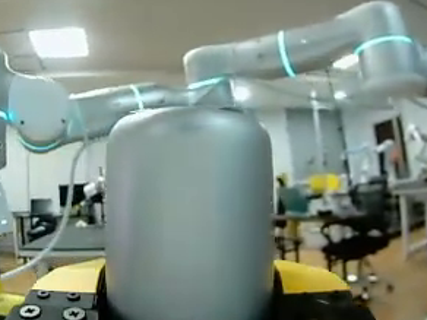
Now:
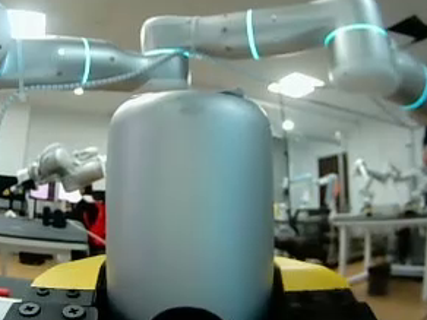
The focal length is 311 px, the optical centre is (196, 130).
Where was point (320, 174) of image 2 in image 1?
[378, 141]
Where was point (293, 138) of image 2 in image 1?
[346, 107]
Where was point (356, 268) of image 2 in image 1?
[417, 235]
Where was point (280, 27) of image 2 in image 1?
[310, 46]
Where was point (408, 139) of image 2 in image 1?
out of view
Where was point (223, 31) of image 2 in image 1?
[258, 56]
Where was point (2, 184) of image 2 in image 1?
[66, 193]
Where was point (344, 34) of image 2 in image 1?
[371, 47]
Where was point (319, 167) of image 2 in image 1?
[376, 133]
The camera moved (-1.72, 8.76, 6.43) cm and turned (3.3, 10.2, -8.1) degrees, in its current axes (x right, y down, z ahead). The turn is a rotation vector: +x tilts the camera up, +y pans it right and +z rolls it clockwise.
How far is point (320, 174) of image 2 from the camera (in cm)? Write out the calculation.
In image 1: (378, 141)
Lens distortion: too large to triangulate
Depth by eye ≈ 506.8 cm
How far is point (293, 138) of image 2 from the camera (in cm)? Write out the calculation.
In image 1: (346, 107)
Lens distortion: too large to triangulate
Depth by eye ≈ 514.7 cm
